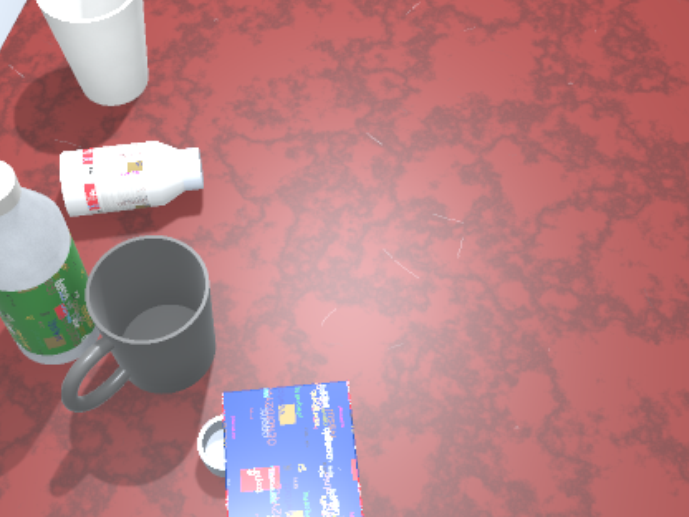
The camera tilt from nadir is 30 degrees.
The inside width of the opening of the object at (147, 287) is 7.0 cm.
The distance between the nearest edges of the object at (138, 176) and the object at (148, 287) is 7.0 cm.
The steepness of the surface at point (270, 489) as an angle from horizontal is 0 degrees.
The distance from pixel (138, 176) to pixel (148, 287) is 8.3 cm.
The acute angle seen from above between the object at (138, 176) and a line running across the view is 9 degrees.
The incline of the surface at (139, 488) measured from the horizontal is 0 degrees.
